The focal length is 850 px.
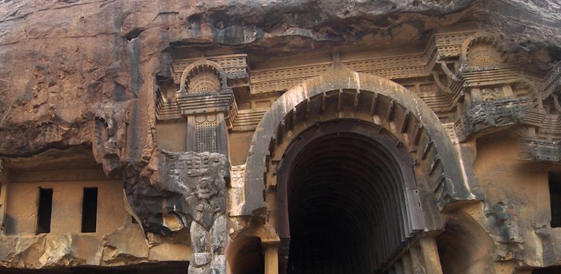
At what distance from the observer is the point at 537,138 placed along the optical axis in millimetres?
21921

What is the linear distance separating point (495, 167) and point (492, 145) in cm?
63

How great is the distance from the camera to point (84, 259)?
22351 mm

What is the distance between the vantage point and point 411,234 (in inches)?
836

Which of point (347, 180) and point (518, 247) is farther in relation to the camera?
point (347, 180)

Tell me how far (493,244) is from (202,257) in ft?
23.5

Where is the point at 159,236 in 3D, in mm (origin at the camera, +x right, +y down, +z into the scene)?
(-2967, 2469, 21803)

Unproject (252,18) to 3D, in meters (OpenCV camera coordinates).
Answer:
(-0.70, -3.14, 22.75)

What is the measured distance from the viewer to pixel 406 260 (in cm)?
2283

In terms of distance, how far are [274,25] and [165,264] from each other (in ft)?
22.4

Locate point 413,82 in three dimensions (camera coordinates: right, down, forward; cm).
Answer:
(375, -153, 2356)

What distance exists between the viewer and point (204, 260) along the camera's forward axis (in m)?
20.1

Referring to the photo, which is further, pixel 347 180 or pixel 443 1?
pixel 347 180

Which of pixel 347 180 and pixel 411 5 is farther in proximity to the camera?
pixel 347 180

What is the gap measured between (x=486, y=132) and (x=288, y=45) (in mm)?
5816

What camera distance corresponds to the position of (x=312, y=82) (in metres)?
22.1

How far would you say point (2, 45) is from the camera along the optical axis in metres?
22.9

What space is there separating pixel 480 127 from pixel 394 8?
3.91 meters

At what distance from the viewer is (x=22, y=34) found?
23103mm

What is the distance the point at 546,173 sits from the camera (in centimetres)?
2236

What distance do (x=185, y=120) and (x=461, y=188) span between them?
7.38 m
